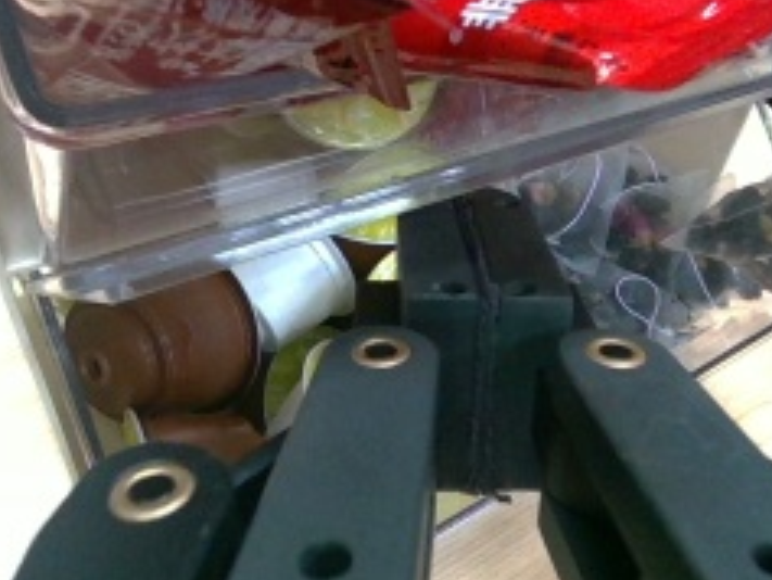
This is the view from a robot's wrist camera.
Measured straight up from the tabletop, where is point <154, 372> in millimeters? 84 millimeters
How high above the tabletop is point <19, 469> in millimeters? 0 millimeters
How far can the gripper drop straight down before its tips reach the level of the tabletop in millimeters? 167 millimeters
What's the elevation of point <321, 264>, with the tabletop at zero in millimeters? 92 millimeters
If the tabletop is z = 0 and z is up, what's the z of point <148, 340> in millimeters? 89 millimeters
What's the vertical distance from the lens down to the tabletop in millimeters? 251 millimeters
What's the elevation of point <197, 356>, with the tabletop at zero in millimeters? 84 millimeters
